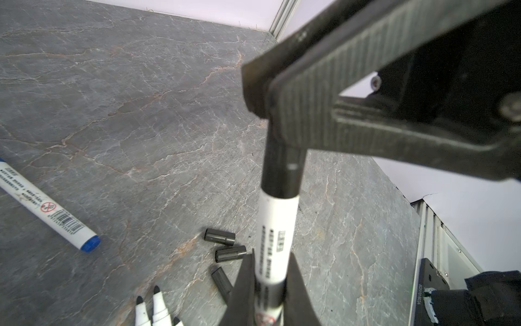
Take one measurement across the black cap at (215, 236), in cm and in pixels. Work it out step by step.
True span ≈ 3.5 cm
Edge pixels: (205, 234), (234, 240)
Apparent span = √((234 - 205)² + (240 - 234)²) = 30 px
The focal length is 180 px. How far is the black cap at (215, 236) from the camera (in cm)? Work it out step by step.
Distance = focal length · true span / apparent span = 180 · 3.5 / 30 = 21.0 cm
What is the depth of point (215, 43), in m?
0.428
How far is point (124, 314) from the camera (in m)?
0.155
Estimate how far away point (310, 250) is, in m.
0.275
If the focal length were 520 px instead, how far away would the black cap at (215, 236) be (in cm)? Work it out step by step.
Distance = focal length · true span / apparent span = 520 · 3.5 / 30 = 60.7 cm
